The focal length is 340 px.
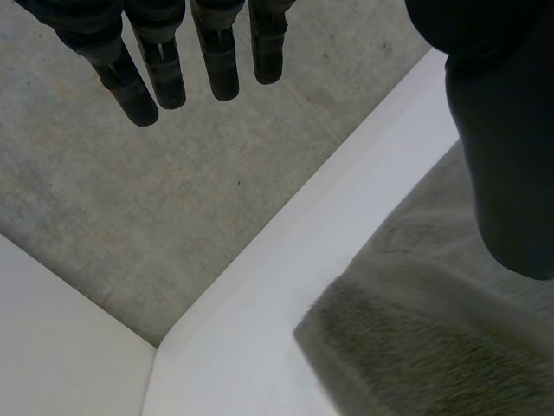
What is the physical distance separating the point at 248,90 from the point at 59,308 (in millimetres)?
503

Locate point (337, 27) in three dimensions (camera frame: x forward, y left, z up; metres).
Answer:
(0.681, -0.120, 0.370)

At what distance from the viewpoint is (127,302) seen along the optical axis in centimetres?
65.9

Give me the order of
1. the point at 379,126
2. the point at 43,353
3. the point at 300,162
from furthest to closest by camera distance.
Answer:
the point at 300,162 > the point at 379,126 > the point at 43,353

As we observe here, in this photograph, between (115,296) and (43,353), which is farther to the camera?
(115,296)

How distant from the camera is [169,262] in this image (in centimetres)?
66.6

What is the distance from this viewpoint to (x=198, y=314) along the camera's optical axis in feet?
1.989

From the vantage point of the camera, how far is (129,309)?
2.167 feet

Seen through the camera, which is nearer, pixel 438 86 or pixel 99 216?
pixel 438 86

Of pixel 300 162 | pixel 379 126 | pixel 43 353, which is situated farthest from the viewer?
pixel 300 162

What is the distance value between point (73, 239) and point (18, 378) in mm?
273

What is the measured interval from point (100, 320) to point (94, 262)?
10.9 cm

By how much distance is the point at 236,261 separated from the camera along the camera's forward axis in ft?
2.177

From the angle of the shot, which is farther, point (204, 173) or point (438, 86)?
point (204, 173)

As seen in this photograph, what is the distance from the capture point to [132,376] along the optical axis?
0.546 metres

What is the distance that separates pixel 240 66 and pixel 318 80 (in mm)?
160

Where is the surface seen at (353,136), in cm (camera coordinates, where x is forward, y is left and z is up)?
(68.3, -15.2, 15.0)

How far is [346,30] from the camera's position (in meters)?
0.686

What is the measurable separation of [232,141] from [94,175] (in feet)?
0.852

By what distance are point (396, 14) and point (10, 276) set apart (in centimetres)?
85.8

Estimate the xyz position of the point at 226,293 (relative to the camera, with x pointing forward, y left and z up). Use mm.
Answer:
(569, 86, -138)

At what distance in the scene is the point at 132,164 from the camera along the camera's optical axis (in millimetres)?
629

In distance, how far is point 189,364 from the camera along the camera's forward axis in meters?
0.476
